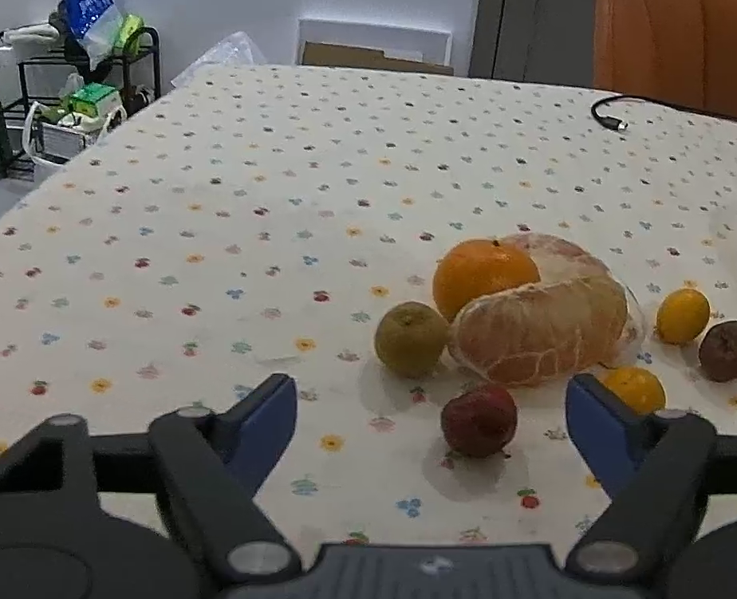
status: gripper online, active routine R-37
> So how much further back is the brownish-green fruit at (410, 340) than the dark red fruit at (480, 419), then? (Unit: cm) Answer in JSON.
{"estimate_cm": 2.9}
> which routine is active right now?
R-37
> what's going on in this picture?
a gripper is reaching over a table with a patterned cover, with several fruits, some of them peeled citrus, sitting in front of it.
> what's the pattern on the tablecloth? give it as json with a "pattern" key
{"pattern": "small scattered flowers and fruit"}
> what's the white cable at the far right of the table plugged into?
the cable is black, and its visible end isn't plugged into anything
